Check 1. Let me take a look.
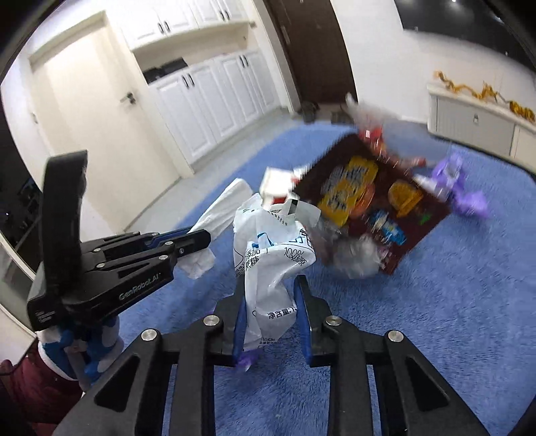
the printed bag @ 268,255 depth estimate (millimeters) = 104
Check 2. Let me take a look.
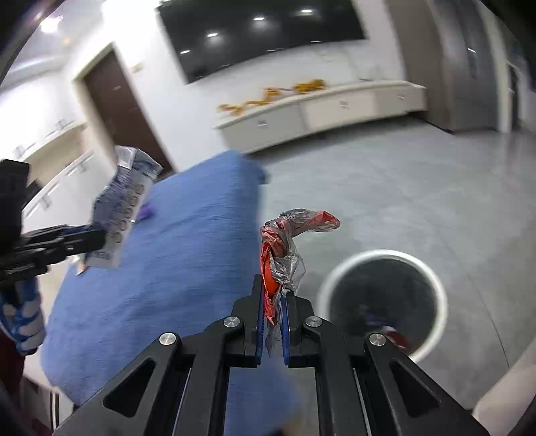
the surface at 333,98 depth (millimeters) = 1232
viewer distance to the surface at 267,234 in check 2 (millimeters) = 121
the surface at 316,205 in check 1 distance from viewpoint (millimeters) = 135
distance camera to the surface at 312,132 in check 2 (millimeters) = 1411
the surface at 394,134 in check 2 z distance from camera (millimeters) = 1285
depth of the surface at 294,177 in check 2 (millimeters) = 1230
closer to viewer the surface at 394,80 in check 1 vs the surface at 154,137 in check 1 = surface at 394,80 in check 1
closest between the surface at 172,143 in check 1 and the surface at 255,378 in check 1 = surface at 255,378 in check 1
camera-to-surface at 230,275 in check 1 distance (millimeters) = 204
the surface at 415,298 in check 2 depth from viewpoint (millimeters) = 347
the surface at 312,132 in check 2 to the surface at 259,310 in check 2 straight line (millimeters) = 1553
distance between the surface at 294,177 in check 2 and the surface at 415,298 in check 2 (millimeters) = 1010
